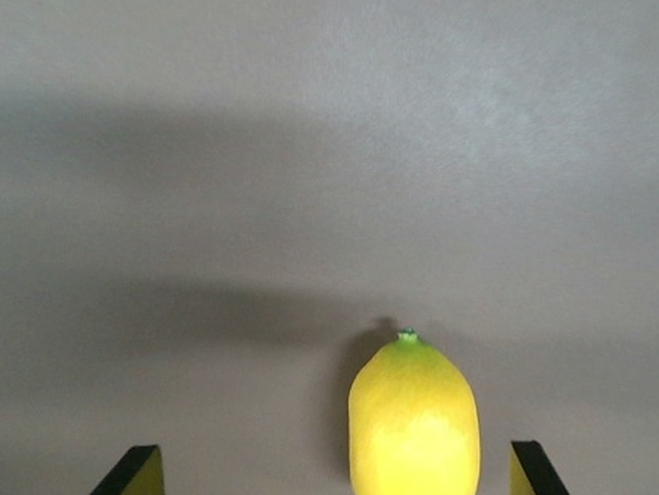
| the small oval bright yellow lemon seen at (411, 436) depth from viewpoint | 23.5 cm |
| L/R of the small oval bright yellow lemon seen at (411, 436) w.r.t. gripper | right |
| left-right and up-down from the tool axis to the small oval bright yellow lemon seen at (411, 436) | 2.5 cm to the right and 2.9 cm down |
